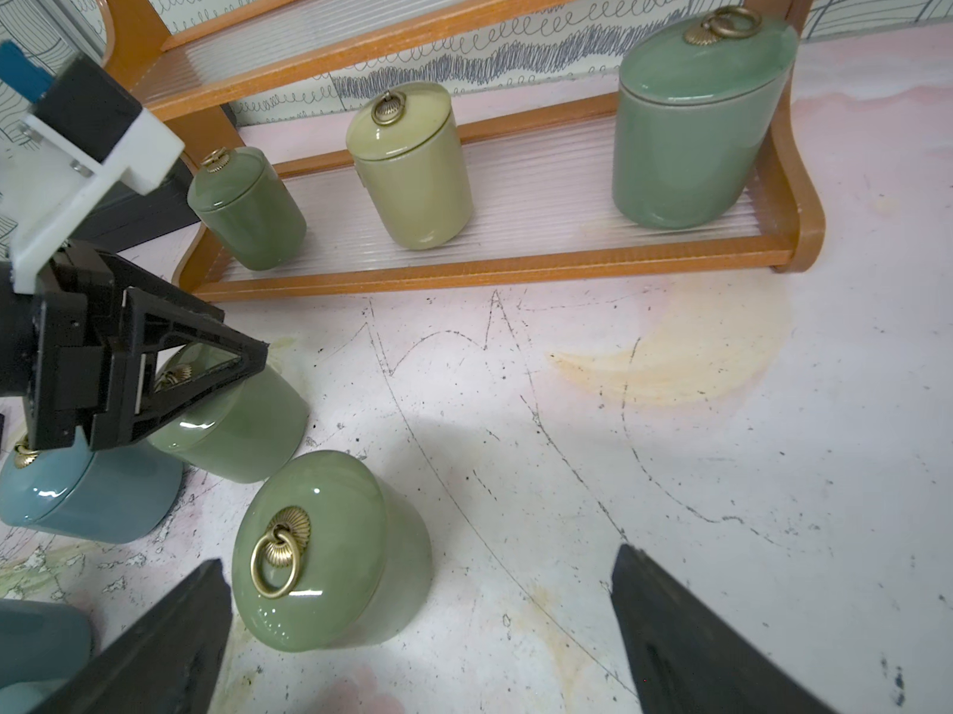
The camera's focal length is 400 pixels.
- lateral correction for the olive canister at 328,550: left
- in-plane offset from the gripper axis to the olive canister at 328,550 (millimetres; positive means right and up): -37, -50
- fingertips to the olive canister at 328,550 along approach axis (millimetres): 46
